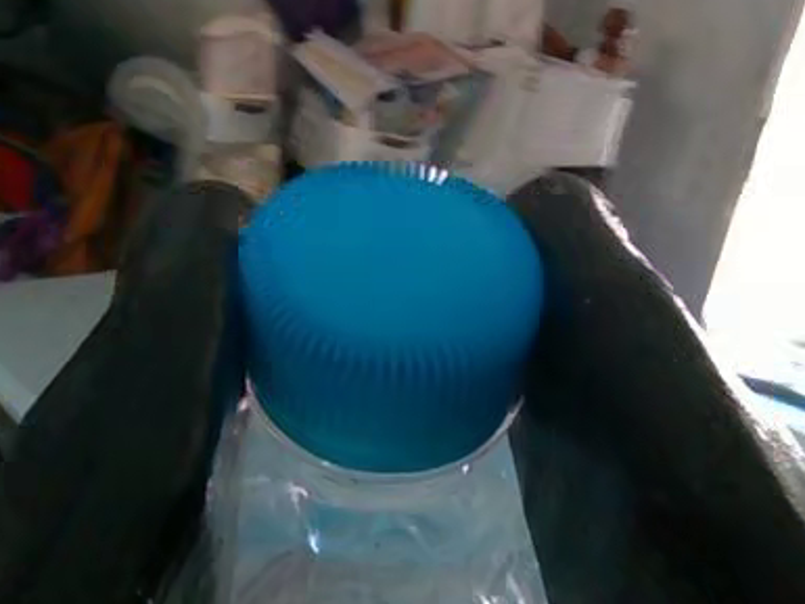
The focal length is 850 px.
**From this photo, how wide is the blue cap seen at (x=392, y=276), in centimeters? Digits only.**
2.6

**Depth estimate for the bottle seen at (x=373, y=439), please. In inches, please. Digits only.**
2.9

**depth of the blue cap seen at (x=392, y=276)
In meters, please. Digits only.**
0.074

